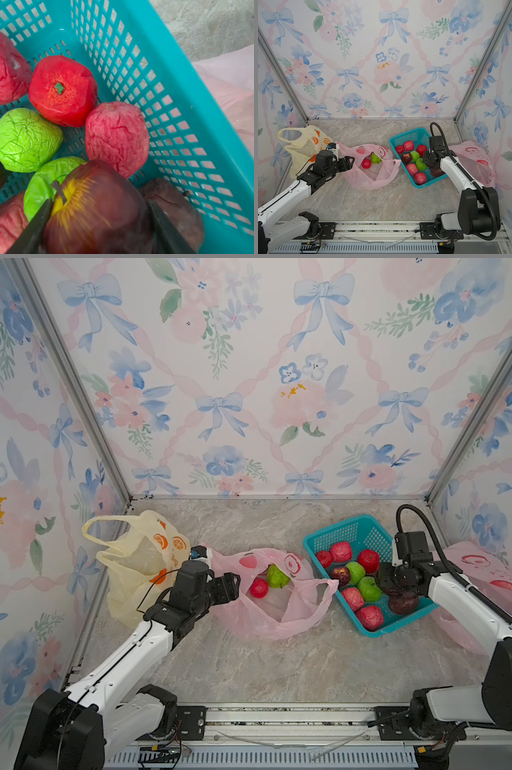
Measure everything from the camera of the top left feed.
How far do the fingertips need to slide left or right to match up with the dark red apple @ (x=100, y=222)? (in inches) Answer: left by 0.1 in
